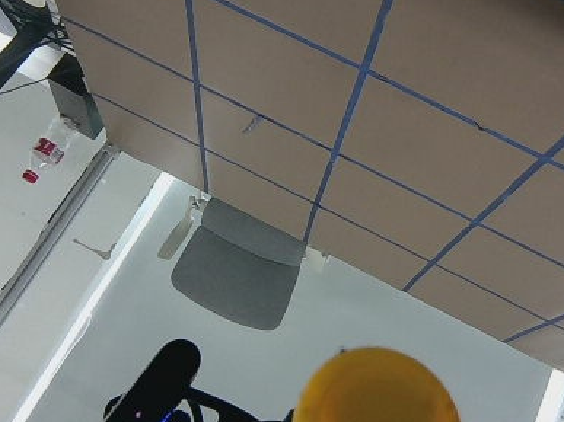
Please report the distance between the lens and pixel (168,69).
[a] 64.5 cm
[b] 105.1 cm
b
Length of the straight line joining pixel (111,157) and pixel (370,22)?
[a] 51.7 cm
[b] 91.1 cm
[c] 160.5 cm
b
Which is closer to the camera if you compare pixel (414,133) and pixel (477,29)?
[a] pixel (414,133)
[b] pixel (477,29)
b
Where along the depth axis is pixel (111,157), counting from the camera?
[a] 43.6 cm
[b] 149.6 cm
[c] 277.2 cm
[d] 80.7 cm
b
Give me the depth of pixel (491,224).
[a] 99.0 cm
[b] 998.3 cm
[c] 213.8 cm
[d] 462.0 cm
a
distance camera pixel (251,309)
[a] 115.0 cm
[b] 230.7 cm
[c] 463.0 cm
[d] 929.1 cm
b
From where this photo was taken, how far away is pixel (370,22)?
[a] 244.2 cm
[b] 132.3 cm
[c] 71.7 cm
c
